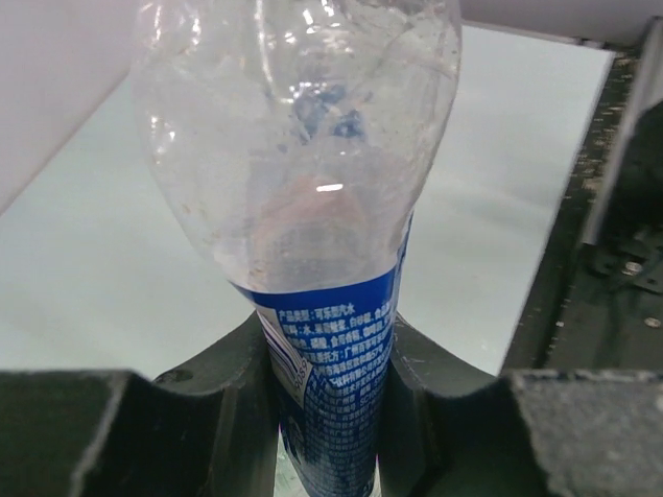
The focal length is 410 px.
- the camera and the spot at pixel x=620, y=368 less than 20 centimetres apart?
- no
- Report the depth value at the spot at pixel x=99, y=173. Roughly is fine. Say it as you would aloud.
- sixty-one centimetres
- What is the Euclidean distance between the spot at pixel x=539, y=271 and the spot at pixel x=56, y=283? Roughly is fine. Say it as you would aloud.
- fifty-nine centimetres
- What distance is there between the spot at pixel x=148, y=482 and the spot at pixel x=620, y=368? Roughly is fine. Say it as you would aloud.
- forty-five centimetres
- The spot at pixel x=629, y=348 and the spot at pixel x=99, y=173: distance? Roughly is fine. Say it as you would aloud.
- seventy centimetres
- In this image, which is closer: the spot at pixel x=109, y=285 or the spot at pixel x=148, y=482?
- the spot at pixel x=148, y=482
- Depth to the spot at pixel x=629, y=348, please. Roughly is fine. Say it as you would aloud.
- thirty-eight centimetres
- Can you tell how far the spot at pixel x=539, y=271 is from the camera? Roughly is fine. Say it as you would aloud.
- forty-four centimetres
